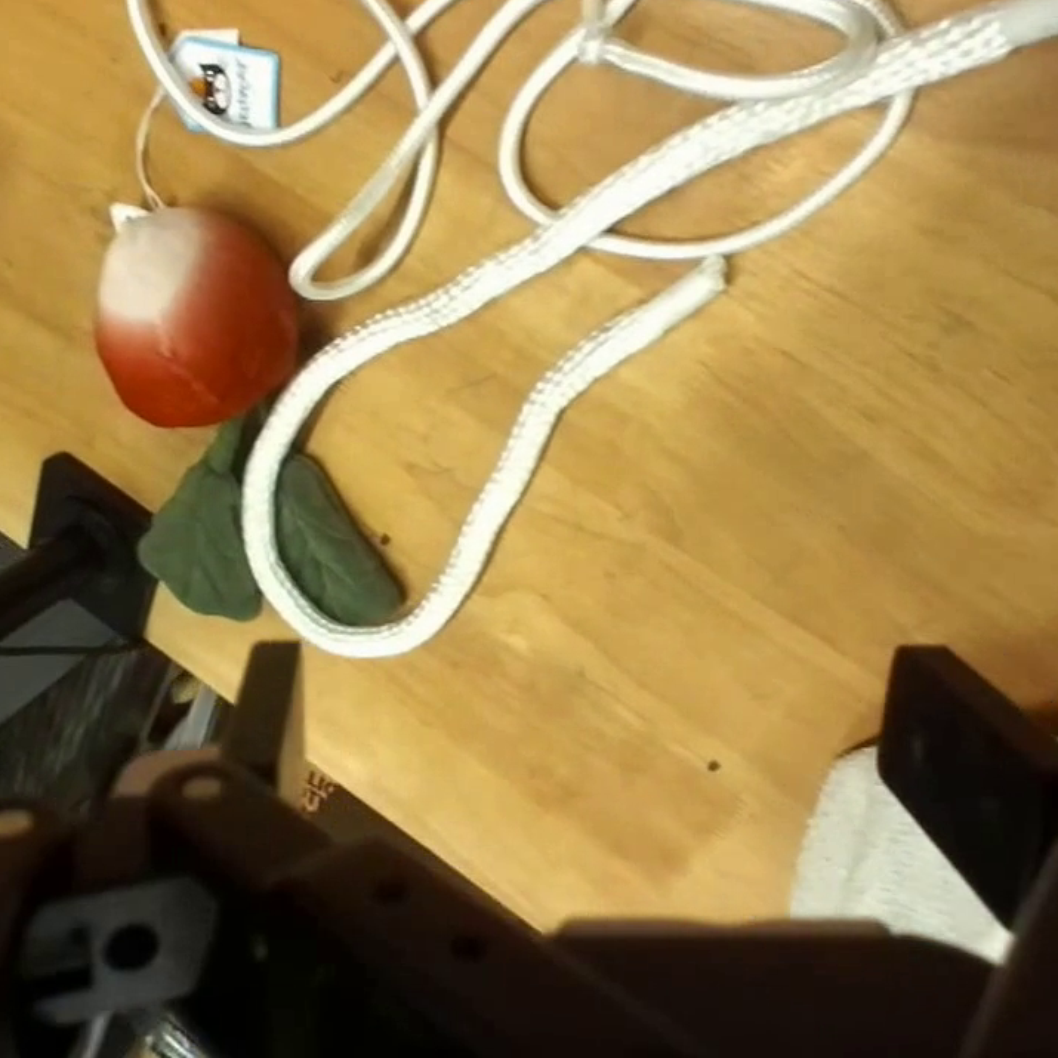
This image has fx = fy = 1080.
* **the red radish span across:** 7.4 cm.
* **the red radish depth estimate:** 37.7 cm.
